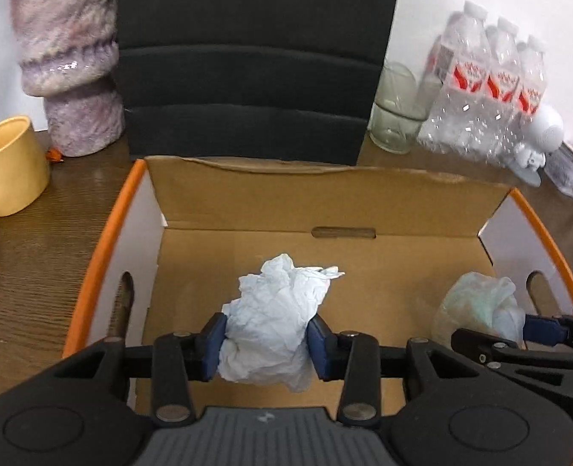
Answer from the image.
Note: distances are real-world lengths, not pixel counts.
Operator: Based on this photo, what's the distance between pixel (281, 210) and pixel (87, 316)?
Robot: I'd say 0.167 meters.
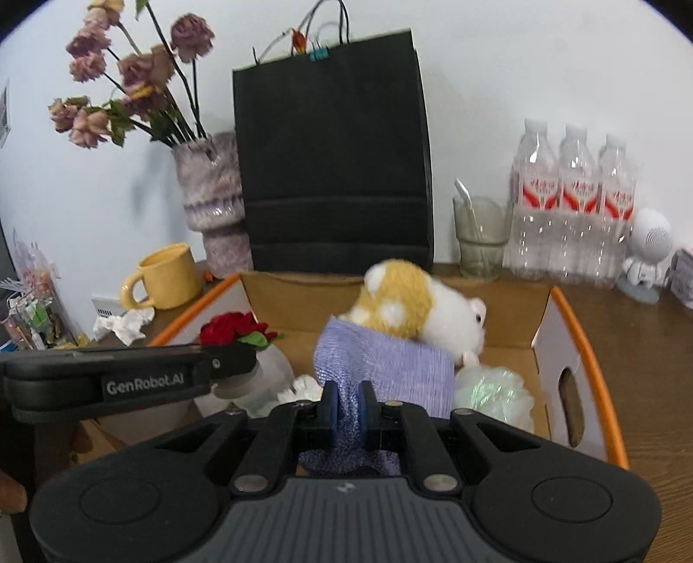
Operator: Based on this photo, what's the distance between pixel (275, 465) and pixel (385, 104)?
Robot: I'd say 0.364 meters.
